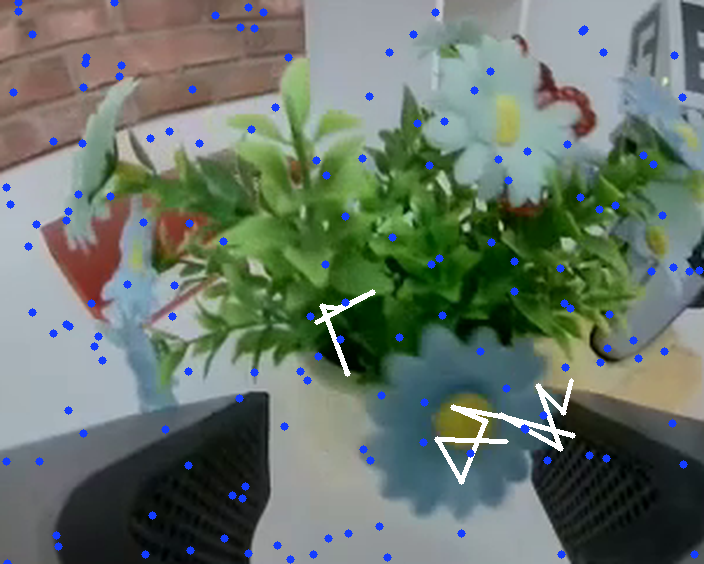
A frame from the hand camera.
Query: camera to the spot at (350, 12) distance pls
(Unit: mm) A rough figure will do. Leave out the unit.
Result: 376
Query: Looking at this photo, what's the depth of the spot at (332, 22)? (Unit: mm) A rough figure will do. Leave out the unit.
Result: 403
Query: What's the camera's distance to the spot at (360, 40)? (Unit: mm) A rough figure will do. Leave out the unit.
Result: 389
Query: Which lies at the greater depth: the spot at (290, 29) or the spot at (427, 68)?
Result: spot at (290, 29)
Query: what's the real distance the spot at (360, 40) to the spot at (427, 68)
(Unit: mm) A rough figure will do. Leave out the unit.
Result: 112
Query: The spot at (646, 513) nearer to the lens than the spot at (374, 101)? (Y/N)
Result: Y
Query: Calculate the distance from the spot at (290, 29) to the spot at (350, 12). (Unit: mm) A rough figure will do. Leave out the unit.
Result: 184
